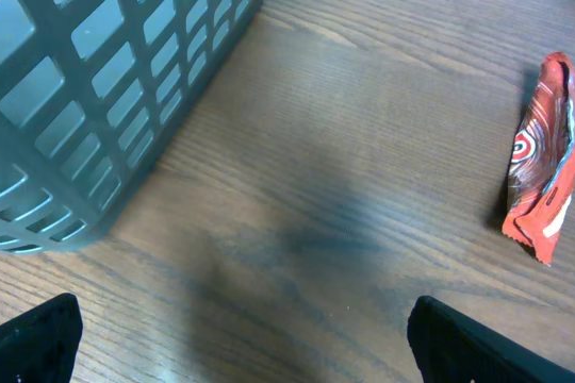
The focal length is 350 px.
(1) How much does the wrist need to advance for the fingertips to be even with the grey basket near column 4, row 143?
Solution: In the pointing direction, the distance still to close between the jaws and the grey basket near column 4, row 143 is 35 mm.
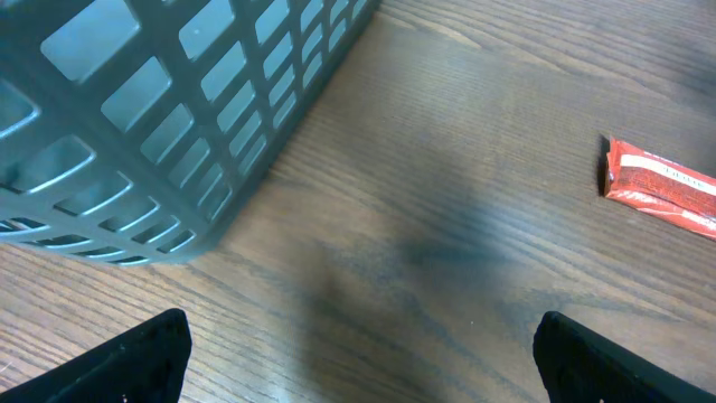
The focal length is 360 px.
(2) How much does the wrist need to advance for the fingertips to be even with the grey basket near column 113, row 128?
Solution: In the pointing direction, the distance still to close between the jaws and the grey basket near column 113, row 128 is 35 mm.
